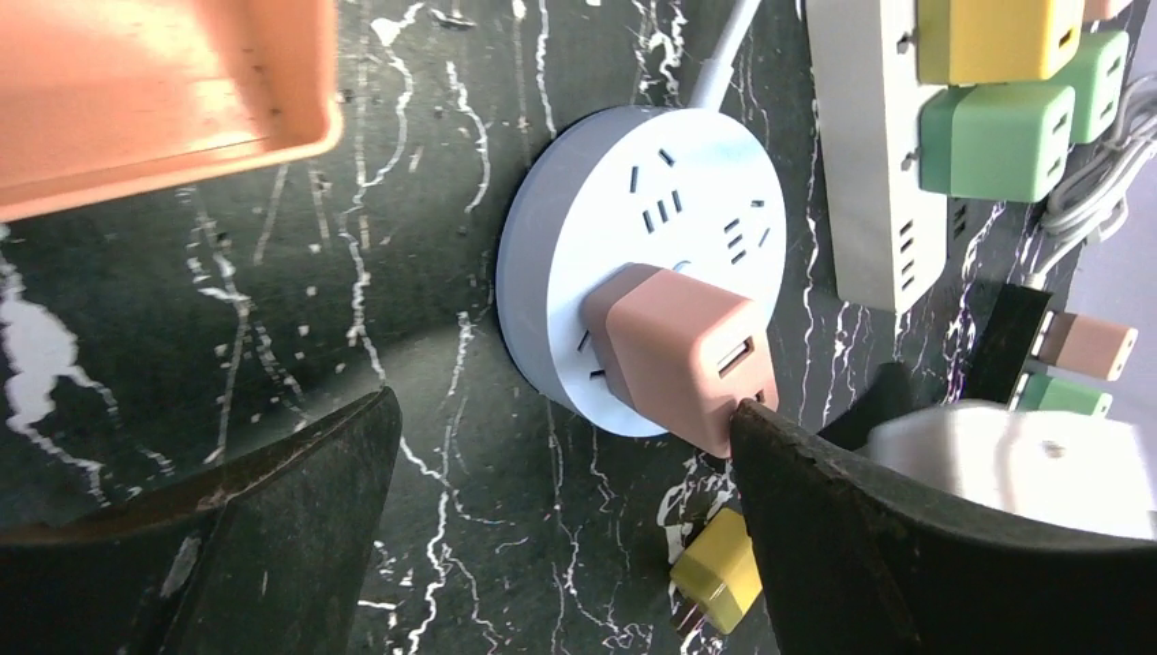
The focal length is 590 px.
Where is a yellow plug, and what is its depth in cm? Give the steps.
Location: (716, 580)
Edge pixels: (694, 542), (757, 596)
Apparent span = √((757 − 694)² + (596 − 542)²) = 83 px
Real span ≈ 3.9 cm
Depth = focal length × real span ÷ apparent span = 590 × 3.9 ÷ 83 = 27.7 cm
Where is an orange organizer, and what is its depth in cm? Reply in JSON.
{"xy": [167, 92], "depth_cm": 12.3}
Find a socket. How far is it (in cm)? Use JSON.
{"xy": [648, 190], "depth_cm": 16.9}
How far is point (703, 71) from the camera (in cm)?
20.6
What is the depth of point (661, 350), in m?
0.143
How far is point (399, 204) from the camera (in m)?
0.160
